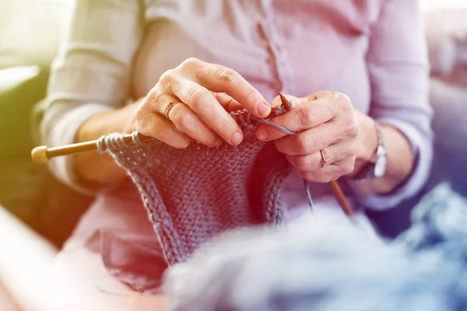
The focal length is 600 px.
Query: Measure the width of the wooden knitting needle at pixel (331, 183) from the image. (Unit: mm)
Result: 7
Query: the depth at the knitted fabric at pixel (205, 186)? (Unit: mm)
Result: 606
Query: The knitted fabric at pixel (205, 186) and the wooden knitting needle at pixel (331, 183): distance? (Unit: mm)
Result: 132
